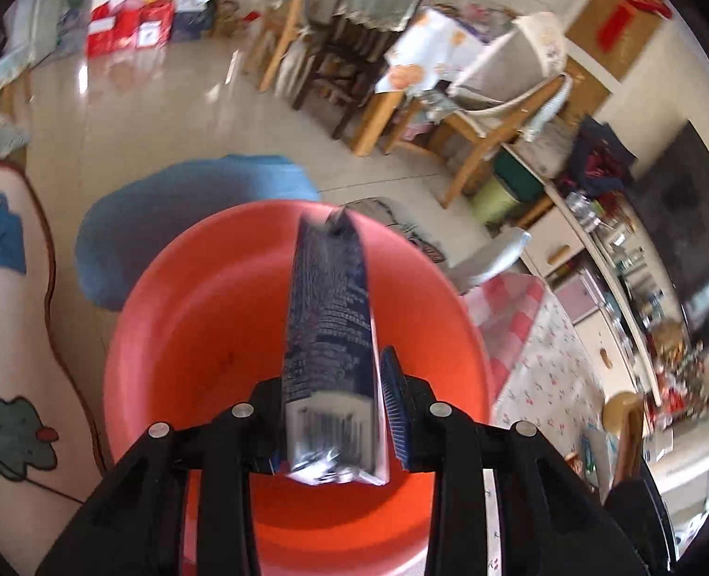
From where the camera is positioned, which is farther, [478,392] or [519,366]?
[519,366]

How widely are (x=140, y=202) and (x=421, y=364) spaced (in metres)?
0.24

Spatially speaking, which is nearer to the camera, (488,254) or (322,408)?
(322,408)

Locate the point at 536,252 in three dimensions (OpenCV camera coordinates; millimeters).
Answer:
(922, -173, 1231)

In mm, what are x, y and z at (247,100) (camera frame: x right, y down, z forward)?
(-551, -976, 1188)

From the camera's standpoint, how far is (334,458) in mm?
64

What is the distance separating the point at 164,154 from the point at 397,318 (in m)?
1.06

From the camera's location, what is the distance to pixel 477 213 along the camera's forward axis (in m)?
1.44

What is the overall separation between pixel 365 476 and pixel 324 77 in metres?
1.59

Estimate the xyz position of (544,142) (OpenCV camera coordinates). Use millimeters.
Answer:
(986, -736, 1096)

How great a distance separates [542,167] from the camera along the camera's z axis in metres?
1.14

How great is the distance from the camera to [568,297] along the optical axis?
1137 millimetres

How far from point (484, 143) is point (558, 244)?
60.4 cm

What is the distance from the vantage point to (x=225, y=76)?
1.28 meters

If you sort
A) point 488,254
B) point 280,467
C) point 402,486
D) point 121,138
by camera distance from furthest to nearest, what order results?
point 121,138 > point 488,254 > point 402,486 > point 280,467

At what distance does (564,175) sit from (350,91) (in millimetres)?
1158

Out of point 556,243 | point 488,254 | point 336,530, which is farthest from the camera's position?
point 556,243

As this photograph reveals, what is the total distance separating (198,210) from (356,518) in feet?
0.83

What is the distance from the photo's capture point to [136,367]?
3.95 inches

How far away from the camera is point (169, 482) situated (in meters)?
0.05

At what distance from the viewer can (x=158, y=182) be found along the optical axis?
0.578ft

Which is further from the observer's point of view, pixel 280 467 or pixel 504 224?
pixel 504 224

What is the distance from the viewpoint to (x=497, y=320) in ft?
1.24
